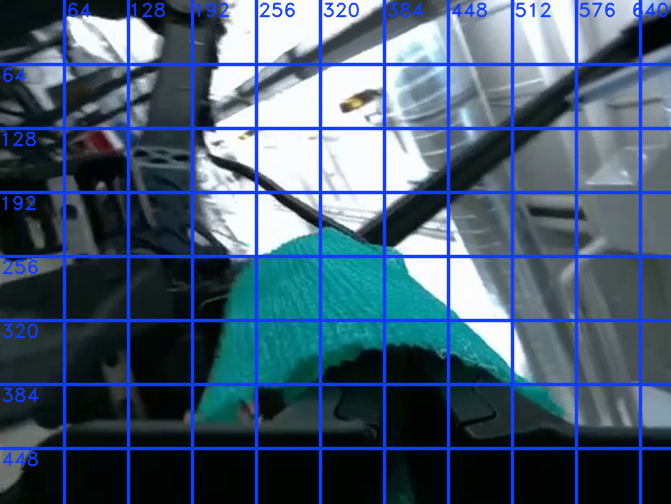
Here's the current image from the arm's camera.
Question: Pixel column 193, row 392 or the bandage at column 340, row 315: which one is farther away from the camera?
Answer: pixel column 193, row 392

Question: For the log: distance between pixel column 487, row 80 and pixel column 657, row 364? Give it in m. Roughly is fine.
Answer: 2.2m

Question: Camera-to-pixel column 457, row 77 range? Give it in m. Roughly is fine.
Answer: 2.7m

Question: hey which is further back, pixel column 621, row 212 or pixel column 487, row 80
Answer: pixel column 487, row 80

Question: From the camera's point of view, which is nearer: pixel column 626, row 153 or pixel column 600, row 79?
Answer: pixel column 600, row 79

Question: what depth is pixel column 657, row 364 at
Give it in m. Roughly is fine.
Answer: 2.9m

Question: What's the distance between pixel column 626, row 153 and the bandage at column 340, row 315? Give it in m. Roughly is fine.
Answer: 2.6m

